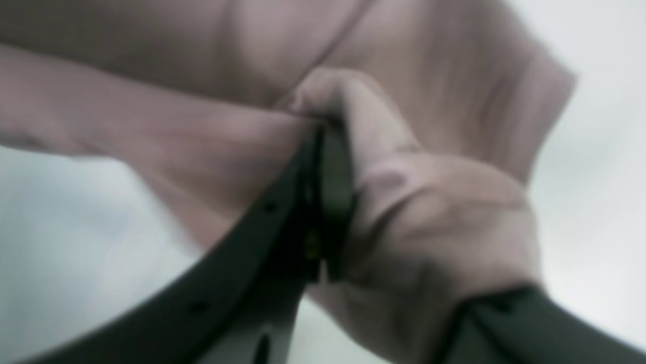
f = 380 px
Operator: depth from camera for pixel [8, 281]
[inches] Just the number.
Robot: 10.4
Operator: Check the photo: how much farther is pixel [12, 270] than pixel [635, 62]? [inches] Just the number.
Robot: 2.4
Operator: Guess how far pixel [37, 217] is from the lens. [inches] Just the number.
Robot: 10.4
Operator: Distance of pixel [90, 282] from the lens? [inches] Just the number.
Robot: 10.0
Operator: So how far away from us is pixel [94, 280] in this picture? [inches] Just the number.
Robot: 10.0
